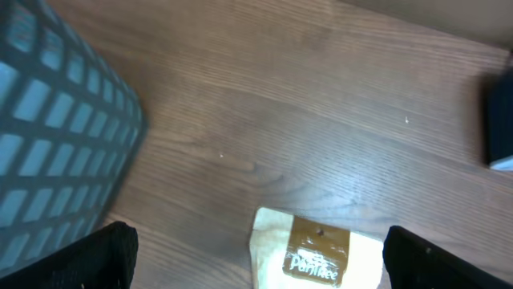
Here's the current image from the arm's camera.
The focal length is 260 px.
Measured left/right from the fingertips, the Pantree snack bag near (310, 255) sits 2.3 inches right.
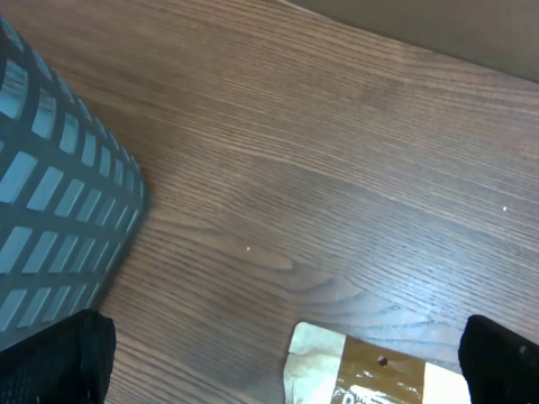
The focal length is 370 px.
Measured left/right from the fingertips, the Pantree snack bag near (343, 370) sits 1.9 inches right.
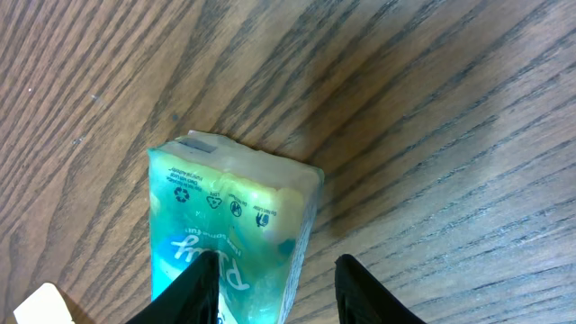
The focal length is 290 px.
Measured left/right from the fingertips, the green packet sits 0.5 inches left.
